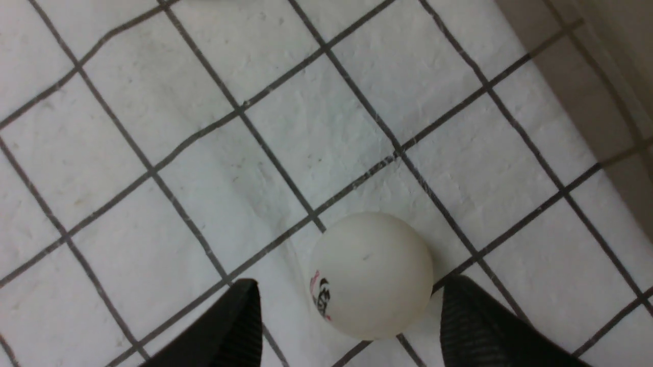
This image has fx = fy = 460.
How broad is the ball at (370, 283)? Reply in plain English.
Looks like 3.8 cm.
